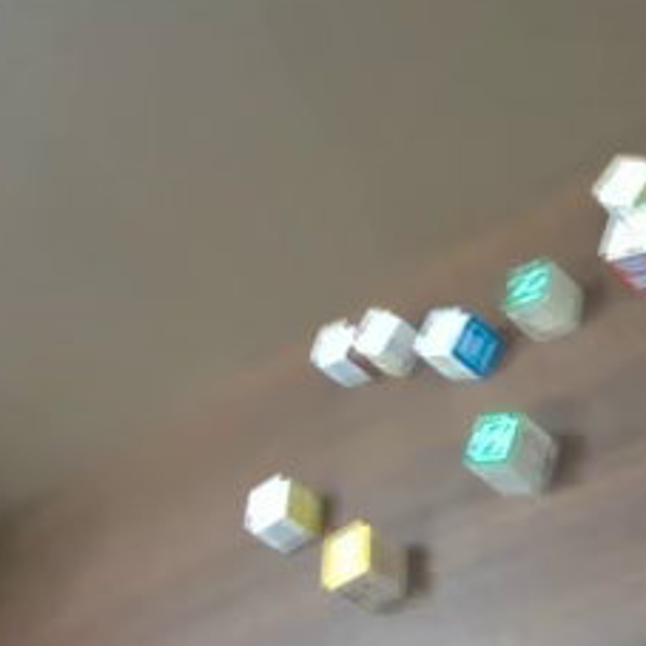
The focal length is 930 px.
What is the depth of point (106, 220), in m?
0.706
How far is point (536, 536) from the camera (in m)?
0.444
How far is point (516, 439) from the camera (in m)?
0.456
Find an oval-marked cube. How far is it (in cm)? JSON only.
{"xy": [362, 559], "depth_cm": 48.2}
